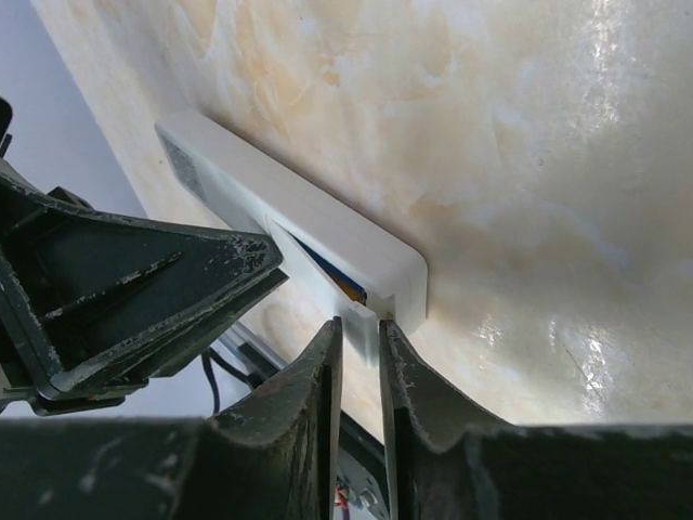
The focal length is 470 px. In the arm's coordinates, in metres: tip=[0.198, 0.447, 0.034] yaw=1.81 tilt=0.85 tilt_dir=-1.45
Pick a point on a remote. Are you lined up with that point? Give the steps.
Remote: at (285, 222)
Spot straight below the gripper: (362, 327)
Gap right in the picture ≈ -0.040 m
Gap up in the picture ≈ 0.018 m
Picture right, in the arm's axes = (cos(yaw), sin(yaw)) = (cos(1.81), sin(1.81)) = (-0.237, 0.972)
Picture up, in the arm's axes = (-sin(yaw), cos(yaw)) = (-0.972, -0.237)
Move = gap right × picture right + gap up × picture up = -0.040 × (-0.237, 0.972) + 0.018 × (-0.972, -0.237) = (-0.008, -0.043) m
Target = tip + move = (0.198, 0.447) + (-0.008, -0.043) = (0.190, 0.404) m
Distance to move = √((-0.008)² + (-0.043)²) = 0.044 m
Lined up (within 0.02 m)? 0.044 ≥ 0.02, so no
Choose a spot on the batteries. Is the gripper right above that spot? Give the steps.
Batteries: at (340, 282)
Spot straight below the gripper: (362, 327)
Gap right in the picture ≈ -0.012 m
Gap up in the picture ≈ 0.011 m
Picture right, in the arm's axes = (cos(yaw), sin(yaw)) = (cos(1.81), sin(1.81)) = (-0.237, 0.972)
Picture up, in the arm's axes = (-sin(yaw), cos(yaw)) = (-0.972, -0.237)
Move = gap right × picture right + gap up × picture up = -0.012 × (-0.237, 0.972) + 0.011 × (-0.972, -0.237) = (-0.008, -0.014) m
Target = tip + move = (0.198, 0.447) + (-0.008, -0.014) = (0.190, 0.433) m
Distance to move = √((-0.008)² + (-0.014)²) = 0.016 m
Lined up (within 0.02 m)? 0.016 < 0.02, so yes
